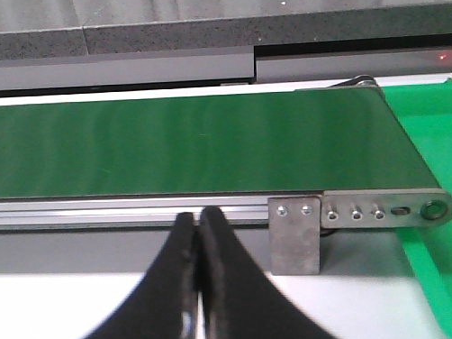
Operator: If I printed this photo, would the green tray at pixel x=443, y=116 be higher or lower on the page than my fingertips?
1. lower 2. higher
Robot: 2. higher
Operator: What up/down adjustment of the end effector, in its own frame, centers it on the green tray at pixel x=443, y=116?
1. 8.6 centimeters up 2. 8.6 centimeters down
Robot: 2. 8.6 centimeters down
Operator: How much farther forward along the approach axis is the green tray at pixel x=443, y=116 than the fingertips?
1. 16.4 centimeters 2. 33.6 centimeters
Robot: 2. 33.6 centimeters
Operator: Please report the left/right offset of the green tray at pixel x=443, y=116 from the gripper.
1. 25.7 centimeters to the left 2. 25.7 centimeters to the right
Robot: 2. 25.7 centimeters to the right
